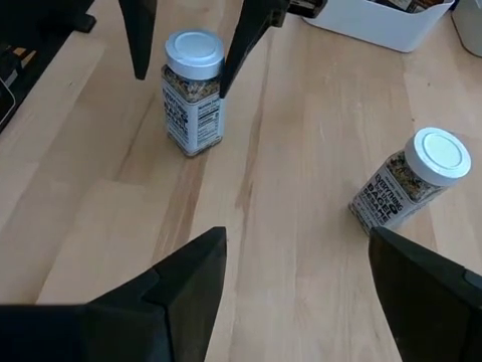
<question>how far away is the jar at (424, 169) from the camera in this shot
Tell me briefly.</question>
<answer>Its depth is about 22.7 centimetres.</answer>
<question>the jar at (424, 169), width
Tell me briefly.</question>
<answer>Looks like 4.6 centimetres.</answer>
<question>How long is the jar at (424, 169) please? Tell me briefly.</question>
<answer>I make the jar at (424, 169) about 10.9 centimetres.</answer>
